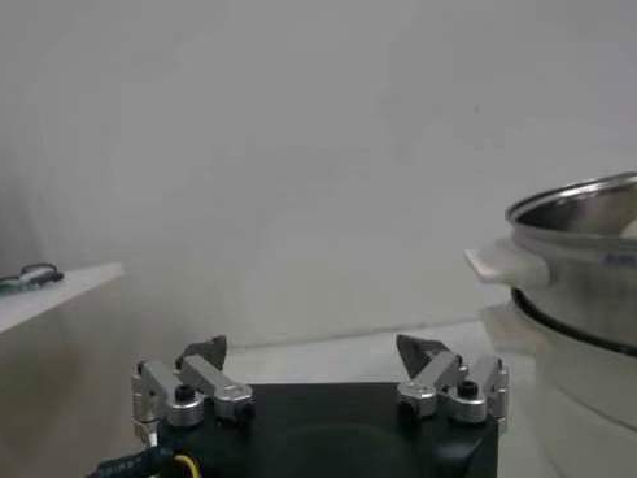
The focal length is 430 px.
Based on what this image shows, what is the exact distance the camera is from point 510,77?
635 millimetres

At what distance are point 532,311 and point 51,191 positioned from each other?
78.1 centimetres

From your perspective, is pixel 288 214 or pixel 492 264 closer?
pixel 492 264

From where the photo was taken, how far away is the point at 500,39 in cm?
62.3

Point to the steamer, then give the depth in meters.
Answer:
(610, 281), 0.269 meters

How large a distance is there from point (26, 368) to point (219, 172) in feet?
1.873

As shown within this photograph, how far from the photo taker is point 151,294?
757 mm

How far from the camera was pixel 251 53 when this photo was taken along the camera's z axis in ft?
2.187

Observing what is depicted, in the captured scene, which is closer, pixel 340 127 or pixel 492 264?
pixel 492 264

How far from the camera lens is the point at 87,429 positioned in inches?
32.24

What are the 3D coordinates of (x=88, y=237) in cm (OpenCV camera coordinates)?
(-42.1, -0.4, 75.2)

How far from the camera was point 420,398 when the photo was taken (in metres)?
0.155

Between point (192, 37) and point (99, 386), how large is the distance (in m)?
0.664

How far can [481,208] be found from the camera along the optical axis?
67.7cm

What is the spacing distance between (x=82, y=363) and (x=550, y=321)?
31.84 inches

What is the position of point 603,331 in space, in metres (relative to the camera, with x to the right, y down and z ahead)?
(0.183, 0.060, 0.284)

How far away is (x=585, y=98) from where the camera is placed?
62.9 centimetres

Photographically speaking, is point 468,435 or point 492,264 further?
point 492,264
